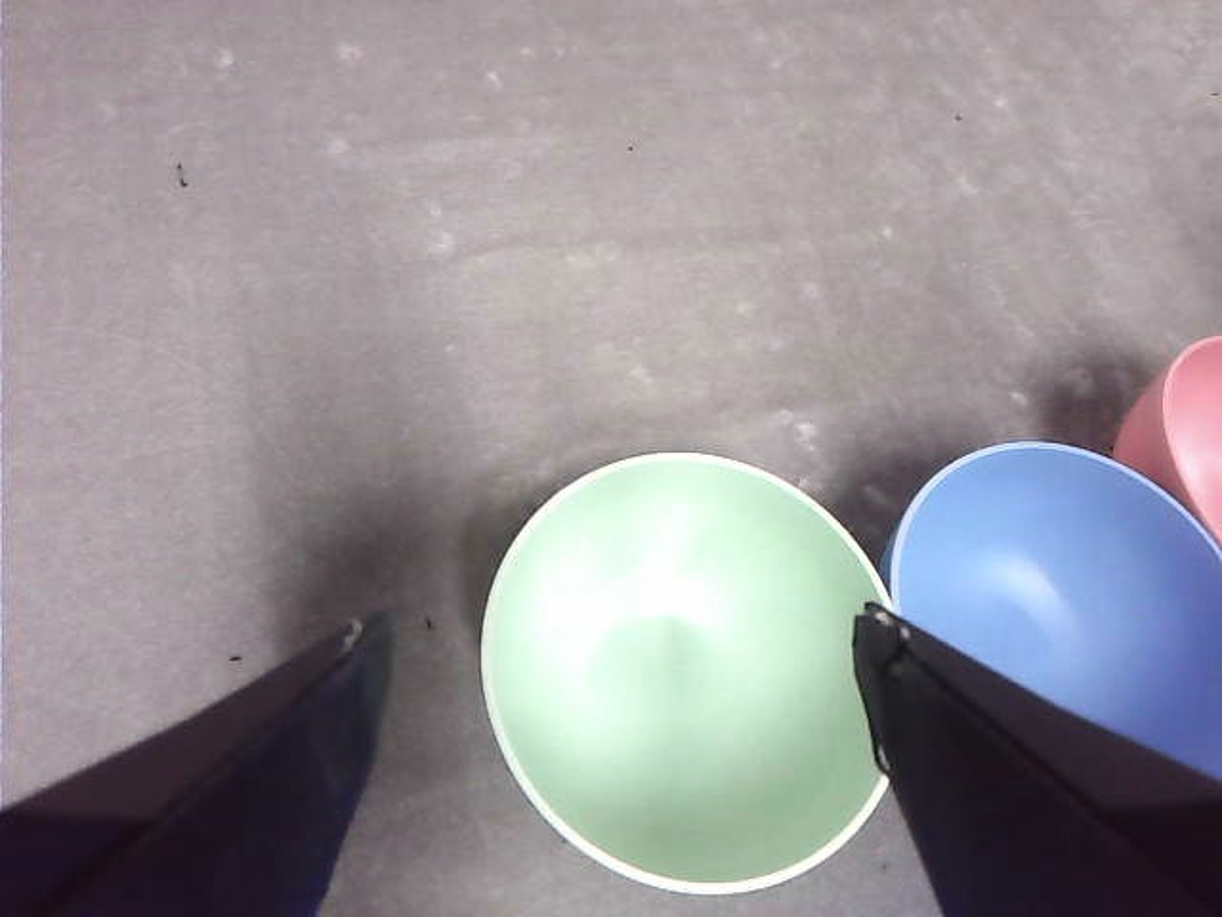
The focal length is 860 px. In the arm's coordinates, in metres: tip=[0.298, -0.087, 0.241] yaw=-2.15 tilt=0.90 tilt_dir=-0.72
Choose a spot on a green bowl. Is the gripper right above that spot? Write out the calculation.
Green bowl: pixel (676, 711)
Where the gripper would land: (543, 806)
Offset right in the image ≈ 0.058 m
Offset up in the image ≈ 0.047 m
Image right, in the arm's axes = (cos(yaw), sin(yaw)) = (cos(-2.15), sin(-2.15)) = (-0.547, -0.837)
Image up, in the arm's axes = (-sin(yaw), cos(yaw)) = (0.837, -0.547)
Move = offset right × image right + offset up × image up = 0.058 × (-0.547, -0.837) + 0.047 × (0.837, -0.547) = (0.008, -0.074) m
Goal = tip + move = (0.298, -0.087) + (0.008, -0.074) = (0.306, -0.161) m
Length of the move = √(0.008² + (-0.074)²) = 0.074 m
Lined up (within 0.02 m)? 0.074 ≥ 0.02, so no
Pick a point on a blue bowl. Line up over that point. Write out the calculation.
Blue bowl: pixel (1041, 558)
Where the gripper would land: (543, 806)
Offset right in the image ≈ 0.228 m
Offset up in the image ≈ 0.119 m
Image right, in the arm's axes = (cos(yaw), sin(yaw)) = (cos(-2.15), sin(-2.15)) = (-0.547, -0.837)
Image up, in the arm's axes = (-sin(yaw), cos(yaw)) = (0.837, -0.547)
Move = offset right × image right + offset up × image up = 0.228 × (-0.547, -0.837) + 0.119 × (0.837, -0.547) = (-0.025, -0.256) m
Goal = tip + move = (0.298, -0.087) + (-0.025, -0.256) = (0.273, -0.343) m
Length of the move = √((-0.025)² + (-0.256)²) = 0.257 m
Already lined up (within 0.02 m)? 0.257 ≥ 0.02, so no
